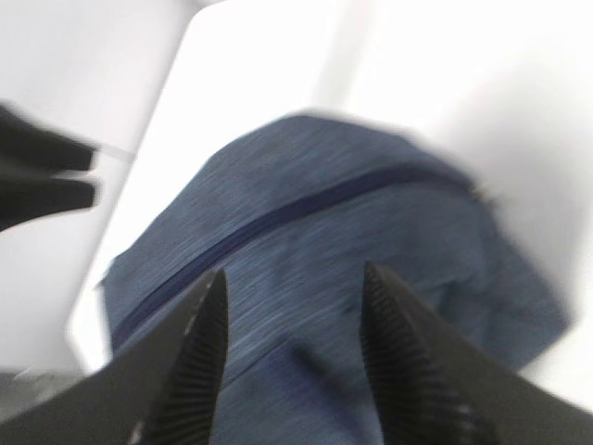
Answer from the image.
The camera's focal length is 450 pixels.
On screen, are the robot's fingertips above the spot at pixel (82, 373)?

yes

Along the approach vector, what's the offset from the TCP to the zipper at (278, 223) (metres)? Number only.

0.075

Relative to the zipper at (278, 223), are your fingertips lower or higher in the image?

lower

